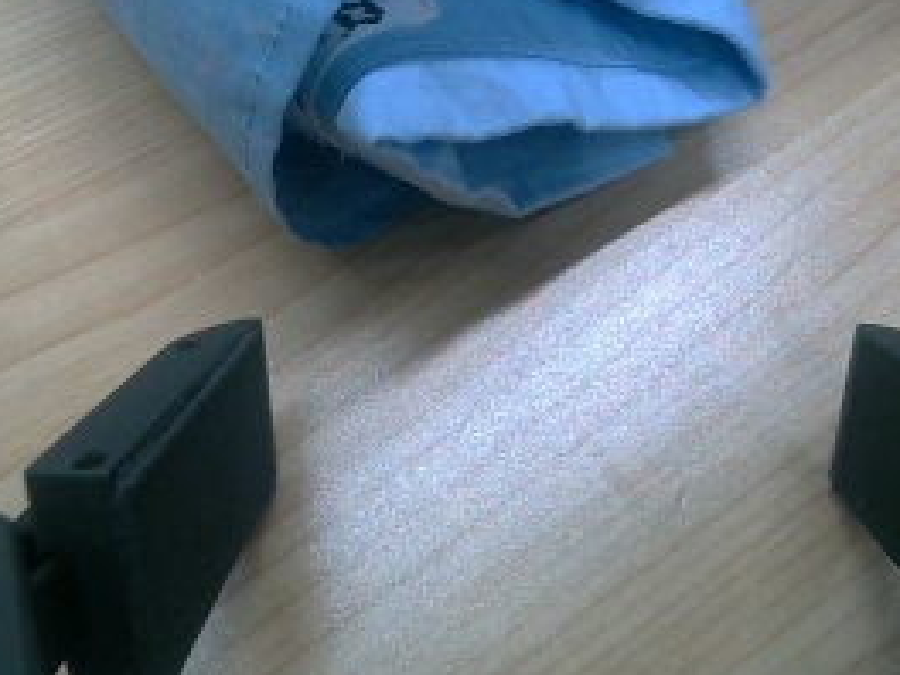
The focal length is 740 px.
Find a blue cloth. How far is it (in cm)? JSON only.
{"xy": [465, 66], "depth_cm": 9.4}
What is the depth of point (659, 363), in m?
0.112
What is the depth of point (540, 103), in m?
0.099
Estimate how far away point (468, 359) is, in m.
0.112
